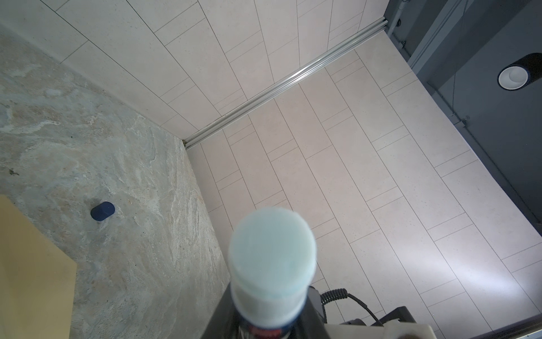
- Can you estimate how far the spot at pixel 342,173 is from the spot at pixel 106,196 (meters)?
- About 0.714 m, straight-line.
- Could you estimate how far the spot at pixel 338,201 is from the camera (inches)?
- That's 28.2 in.
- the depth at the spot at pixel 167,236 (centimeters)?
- Approximately 48.1 cm.
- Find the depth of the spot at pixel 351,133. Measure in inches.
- Its depth is about 29.3 in.
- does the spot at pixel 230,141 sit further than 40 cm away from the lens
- yes
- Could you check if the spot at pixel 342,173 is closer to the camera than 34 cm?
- no
